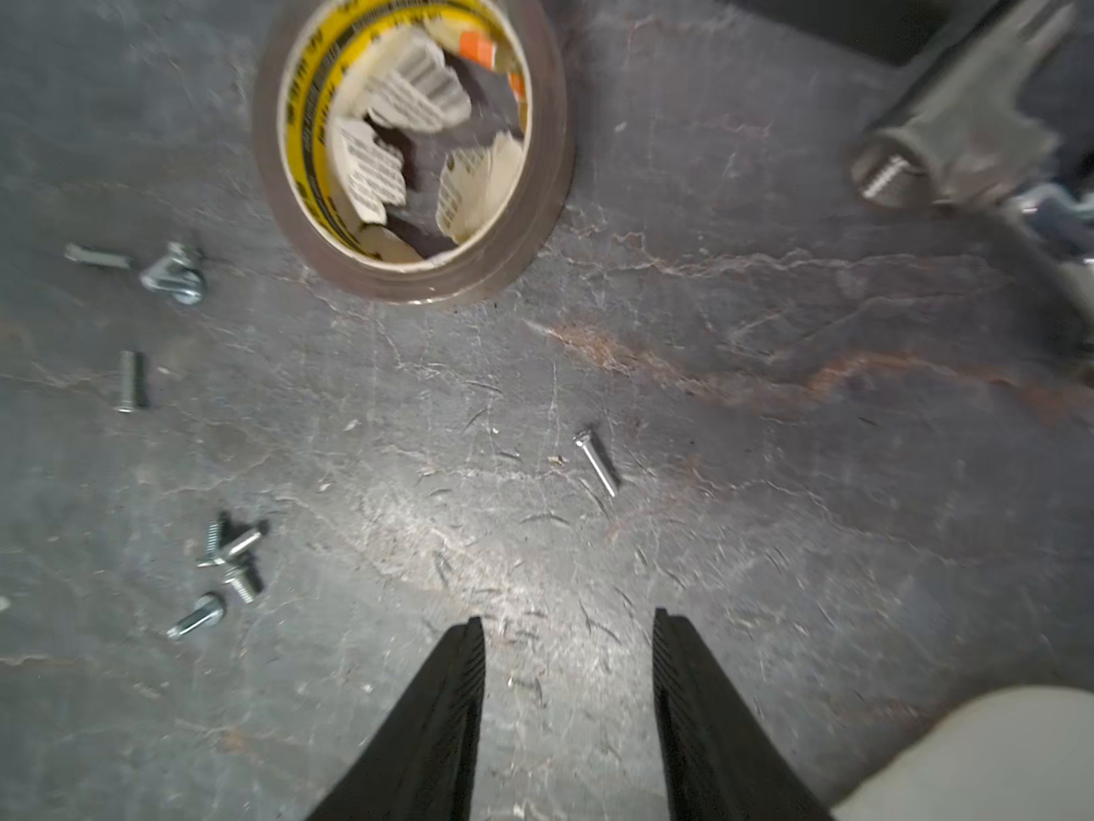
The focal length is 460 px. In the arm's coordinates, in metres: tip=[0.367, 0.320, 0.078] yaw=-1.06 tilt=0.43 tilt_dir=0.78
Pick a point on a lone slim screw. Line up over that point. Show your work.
Lone slim screw: at (598, 464)
Spot straight below the gripper: (594, 542)
Error right in the image ≈ 0.002 m
Error up in the image ≈ 0.025 m
Image right, in the arm's axes = (cos(yaw), sin(yaw)) = (cos(-1.06), sin(-1.06)) = (0.489, -0.872)
Image up, in the arm's axes = (-sin(yaw), cos(yaw)) = (0.872, 0.489)
Move = error right × image right + error up × image up = 0.002 × (0.489, -0.872) + 0.025 × (0.872, 0.489) = (0.023, 0.010) m
Goal = tip + move = (0.367, 0.320) + (0.023, 0.010) = (0.390, 0.330) m
Distance to move = √(0.023² + 0.010²) = 0.025 m
Already lined up (within 0.02 m)? 0.025 ≥ 0.02, so no
